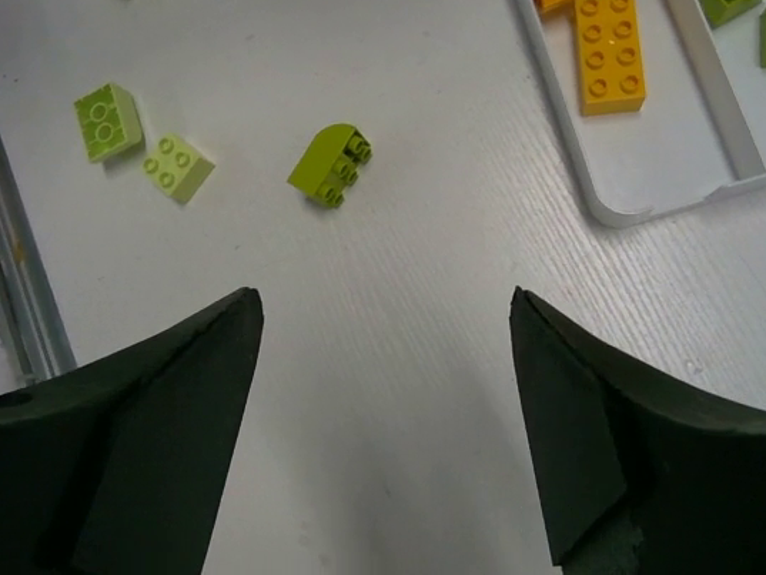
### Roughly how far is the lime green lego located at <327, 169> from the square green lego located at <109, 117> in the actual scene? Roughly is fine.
168 mm

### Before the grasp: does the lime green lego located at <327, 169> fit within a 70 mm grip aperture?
Yes

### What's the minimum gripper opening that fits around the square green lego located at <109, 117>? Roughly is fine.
38 mm

